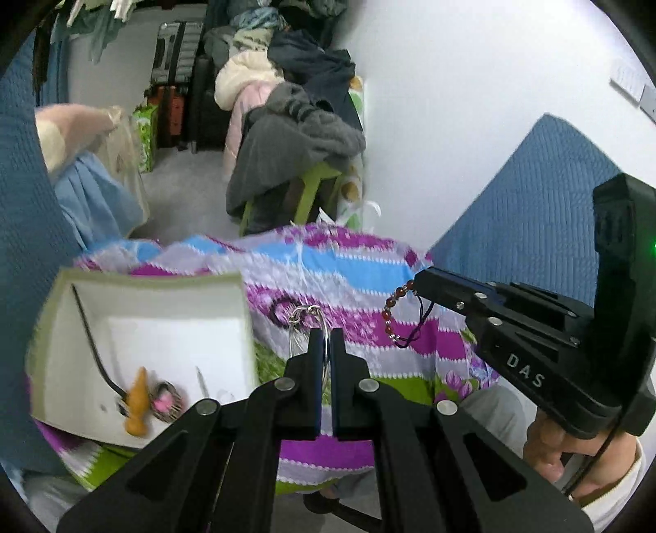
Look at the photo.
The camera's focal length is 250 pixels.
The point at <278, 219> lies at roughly 102 centimeters from the camera.
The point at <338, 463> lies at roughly 24 centimeters from the camera.
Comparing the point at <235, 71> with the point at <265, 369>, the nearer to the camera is the point at <265, 369>.
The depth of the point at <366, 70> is 82 centimeters.
